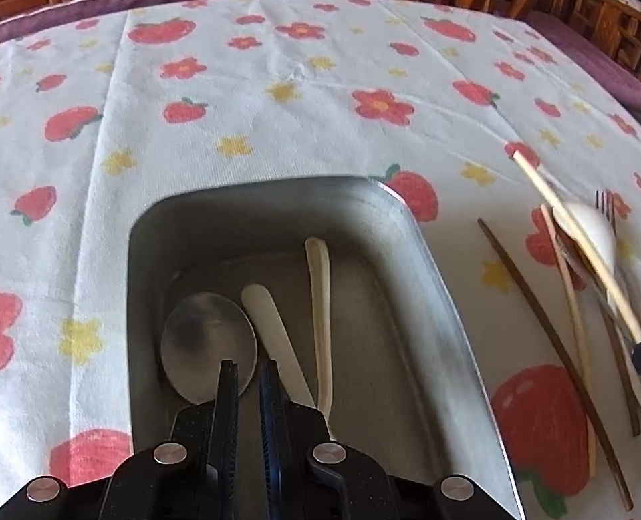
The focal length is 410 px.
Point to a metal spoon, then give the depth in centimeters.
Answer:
(208, 345), 18.1 centimeters

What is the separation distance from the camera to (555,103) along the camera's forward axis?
40.9 centimetres

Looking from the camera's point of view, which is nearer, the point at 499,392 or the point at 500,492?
the point at 500,492

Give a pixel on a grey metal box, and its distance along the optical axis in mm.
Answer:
(444, 298), 156 mm

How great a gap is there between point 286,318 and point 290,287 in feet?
0.057

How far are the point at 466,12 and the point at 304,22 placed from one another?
33.1 centimetres

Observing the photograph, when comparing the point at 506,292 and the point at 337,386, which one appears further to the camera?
the point at 506,292

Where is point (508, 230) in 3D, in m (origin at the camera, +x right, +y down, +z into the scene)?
(0.131, -0.020, 0.263)

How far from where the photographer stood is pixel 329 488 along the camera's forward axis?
7.4 cm

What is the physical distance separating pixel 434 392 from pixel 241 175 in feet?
0.577

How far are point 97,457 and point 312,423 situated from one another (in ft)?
0.389

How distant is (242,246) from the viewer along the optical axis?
0.206 meters

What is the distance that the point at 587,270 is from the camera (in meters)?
0.248

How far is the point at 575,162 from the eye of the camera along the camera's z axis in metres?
0.336

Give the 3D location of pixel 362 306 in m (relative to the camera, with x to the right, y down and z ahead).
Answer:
(0.022, 0.024, 0.211)

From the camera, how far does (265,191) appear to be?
0.185 m

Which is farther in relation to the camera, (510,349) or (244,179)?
(244,179)

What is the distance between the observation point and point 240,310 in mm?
188

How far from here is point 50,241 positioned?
0.210 metres
